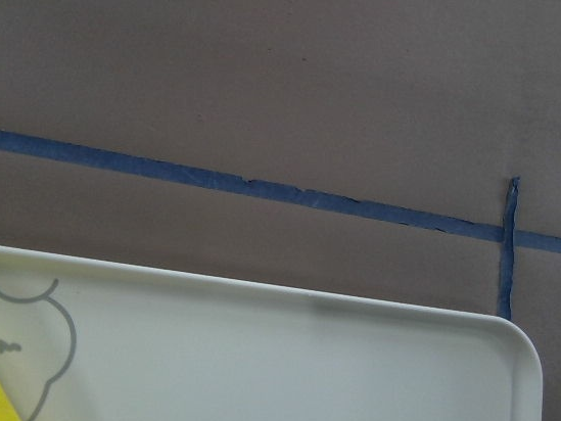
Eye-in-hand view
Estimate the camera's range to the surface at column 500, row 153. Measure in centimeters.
The surface at column 500, row 153 sits 29.8 centimeters from the camera.
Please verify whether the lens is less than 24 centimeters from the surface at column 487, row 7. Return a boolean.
False
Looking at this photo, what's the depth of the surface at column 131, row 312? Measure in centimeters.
Looking through the camera, the surface at column 131, row 312 is about 23.3 centimeters away.
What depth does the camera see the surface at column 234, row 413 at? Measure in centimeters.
The distance from the camera to the surface at column 234, row 413 is 23.7 centimeters.
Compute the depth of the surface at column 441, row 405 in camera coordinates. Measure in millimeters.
From the viewpoint of this photo, the surface at column 441, row 405 is 262 millimeters away.
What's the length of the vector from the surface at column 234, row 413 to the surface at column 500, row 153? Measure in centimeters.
A straight line from the surface at column 234, row 413 to the surface at column 500, row 153 would be 22.0 centimeters long.
